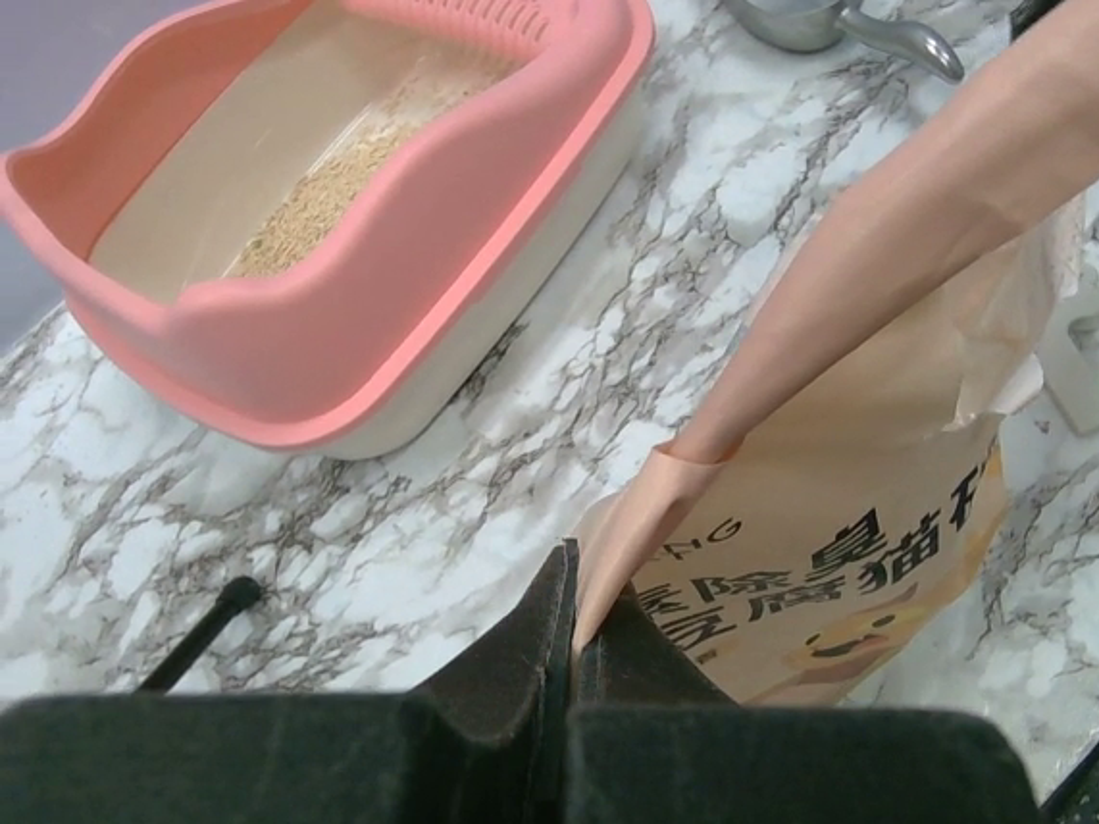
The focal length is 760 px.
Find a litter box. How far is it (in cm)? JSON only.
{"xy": [301, 203], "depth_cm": 56.0}
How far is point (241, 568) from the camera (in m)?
0.467
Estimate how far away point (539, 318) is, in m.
0.483
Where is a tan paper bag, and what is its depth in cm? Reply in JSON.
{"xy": [822, 505], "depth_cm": 14.8}
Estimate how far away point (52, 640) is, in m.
0.480
